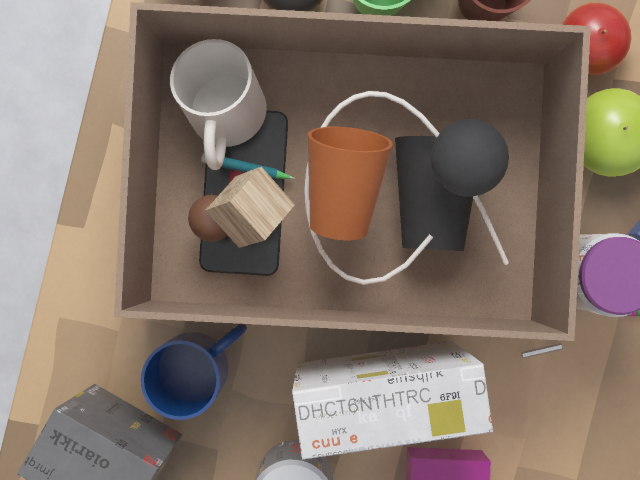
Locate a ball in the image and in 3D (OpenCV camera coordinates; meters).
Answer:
(469,157), at (0.124, -0.069, 0.966)

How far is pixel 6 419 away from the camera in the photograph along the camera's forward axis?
1.76m

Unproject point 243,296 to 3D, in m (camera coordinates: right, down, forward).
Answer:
(-0.074, 0.055, 1.123)

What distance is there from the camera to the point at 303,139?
1.12m

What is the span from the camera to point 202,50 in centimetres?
105.4

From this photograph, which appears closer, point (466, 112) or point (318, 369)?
point (318, 369)

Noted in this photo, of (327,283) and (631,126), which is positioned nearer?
(631,126)

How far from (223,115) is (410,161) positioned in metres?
0.17

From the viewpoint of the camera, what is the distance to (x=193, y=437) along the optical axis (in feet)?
3.69

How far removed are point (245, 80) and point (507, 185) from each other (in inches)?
10.71

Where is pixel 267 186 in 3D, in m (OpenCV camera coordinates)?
(-0.046, -0.047, 1.020)

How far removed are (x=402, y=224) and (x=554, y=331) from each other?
181 mm

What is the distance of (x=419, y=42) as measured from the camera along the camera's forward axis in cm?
104.2

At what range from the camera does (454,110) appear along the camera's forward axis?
1123 mm

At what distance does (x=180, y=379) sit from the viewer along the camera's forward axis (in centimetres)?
112.2

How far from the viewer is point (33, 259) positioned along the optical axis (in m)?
1.76

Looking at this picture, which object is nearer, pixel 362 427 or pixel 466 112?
pixel 362 427

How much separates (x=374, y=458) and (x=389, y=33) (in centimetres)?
40.9
